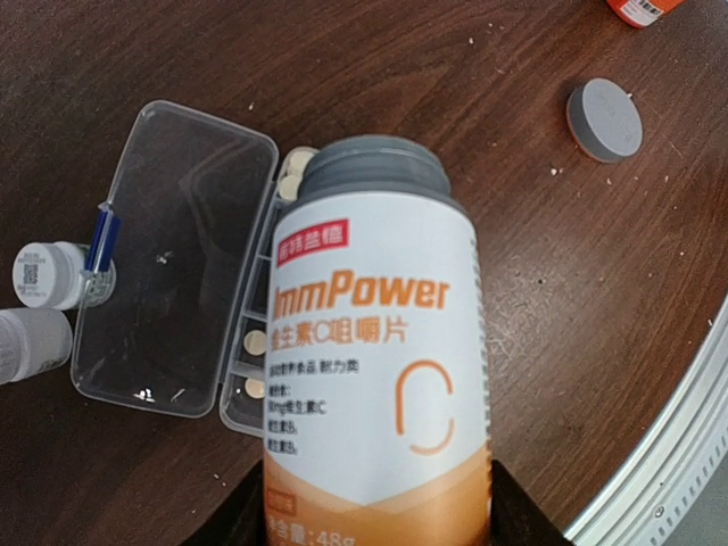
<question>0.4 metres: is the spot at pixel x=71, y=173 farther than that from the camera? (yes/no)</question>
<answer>no</answer>
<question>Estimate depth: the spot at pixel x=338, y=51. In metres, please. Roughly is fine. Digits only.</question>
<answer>0.18</answer>
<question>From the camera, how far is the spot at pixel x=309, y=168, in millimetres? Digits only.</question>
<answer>90</answer>
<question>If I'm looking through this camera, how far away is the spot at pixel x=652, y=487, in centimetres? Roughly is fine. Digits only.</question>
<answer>21</answer>
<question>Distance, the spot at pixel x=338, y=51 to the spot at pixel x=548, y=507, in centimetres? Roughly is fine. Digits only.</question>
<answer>29</answer>
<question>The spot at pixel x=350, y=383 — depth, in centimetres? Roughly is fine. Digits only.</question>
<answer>6</answer>
